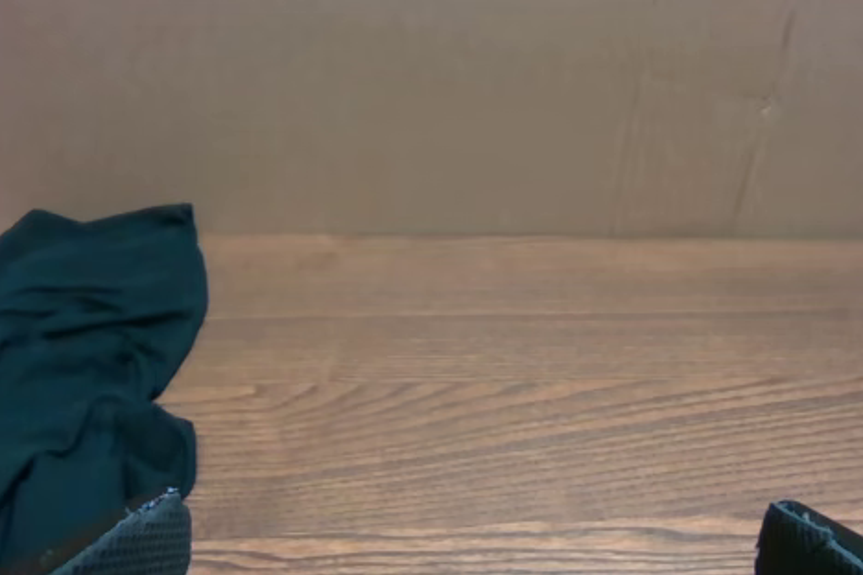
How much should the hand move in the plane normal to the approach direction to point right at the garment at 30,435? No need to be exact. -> Left by 0.22 meters and down by 0.11 meters
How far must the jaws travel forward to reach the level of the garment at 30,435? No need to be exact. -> 0.17 meters
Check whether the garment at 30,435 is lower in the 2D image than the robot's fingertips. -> No
